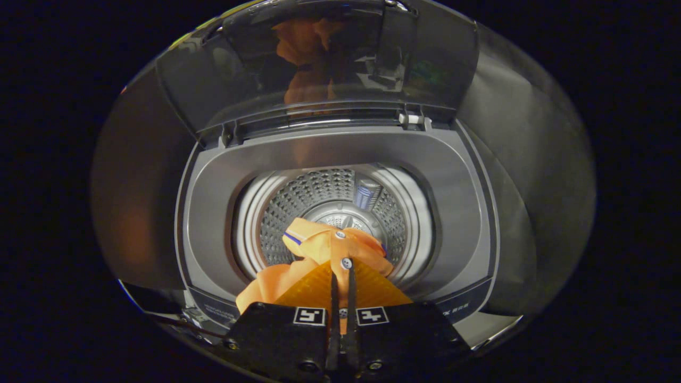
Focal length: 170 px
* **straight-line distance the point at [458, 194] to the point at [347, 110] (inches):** 6.8
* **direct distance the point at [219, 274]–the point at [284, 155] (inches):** 7.9
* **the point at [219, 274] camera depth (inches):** 5.6
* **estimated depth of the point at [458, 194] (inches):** 6.6
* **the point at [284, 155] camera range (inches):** 8.4
